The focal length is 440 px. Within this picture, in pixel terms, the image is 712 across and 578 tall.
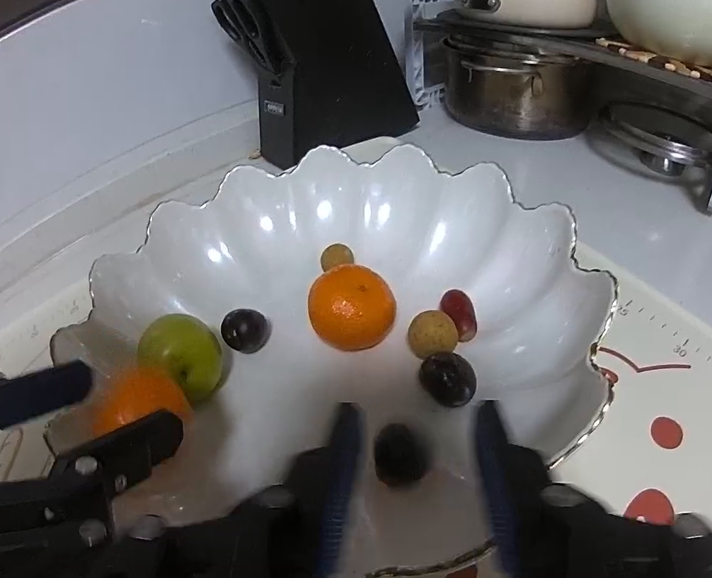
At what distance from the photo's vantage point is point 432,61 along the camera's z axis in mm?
510

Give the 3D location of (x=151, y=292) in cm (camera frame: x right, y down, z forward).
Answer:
(-13.4, 0.2, 26.4)

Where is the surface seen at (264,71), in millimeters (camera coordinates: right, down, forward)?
(-101, -224, 408)

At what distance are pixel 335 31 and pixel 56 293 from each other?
36.4 centimetres

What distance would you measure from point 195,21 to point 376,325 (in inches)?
15.56

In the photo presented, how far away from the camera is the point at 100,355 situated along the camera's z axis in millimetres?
213

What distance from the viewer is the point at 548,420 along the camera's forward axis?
0.160m

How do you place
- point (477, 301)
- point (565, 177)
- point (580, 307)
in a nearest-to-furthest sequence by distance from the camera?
1. point (580, 307)
2. point (477, 301)
3. point (565, 177)

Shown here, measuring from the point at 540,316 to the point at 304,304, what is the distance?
145 mm

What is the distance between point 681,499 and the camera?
151 millimetres

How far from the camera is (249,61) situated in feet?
1.473

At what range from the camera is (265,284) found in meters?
0.297

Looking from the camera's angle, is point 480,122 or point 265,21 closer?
point 265,21

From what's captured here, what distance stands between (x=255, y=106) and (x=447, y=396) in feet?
1.394

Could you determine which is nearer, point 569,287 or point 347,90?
point 569,287

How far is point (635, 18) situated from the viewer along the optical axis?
30.1 centimetres

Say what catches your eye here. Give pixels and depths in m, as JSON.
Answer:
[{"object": "green apple", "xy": [180, 354], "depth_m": 0.209}, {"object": "blurred dark fruit", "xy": [401, 455], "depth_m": 0.179}, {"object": "cream kettle", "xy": [676, 1], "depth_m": 0.254}, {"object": "white scalloped bowl", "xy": [283, 238], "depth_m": 0.306}, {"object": "black knife block", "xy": [332, 61], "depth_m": 0.384}]

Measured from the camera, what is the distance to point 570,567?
52mm
